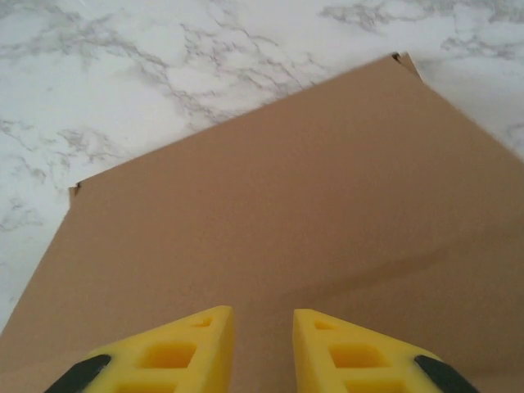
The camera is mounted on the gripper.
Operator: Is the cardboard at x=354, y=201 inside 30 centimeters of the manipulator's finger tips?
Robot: yes
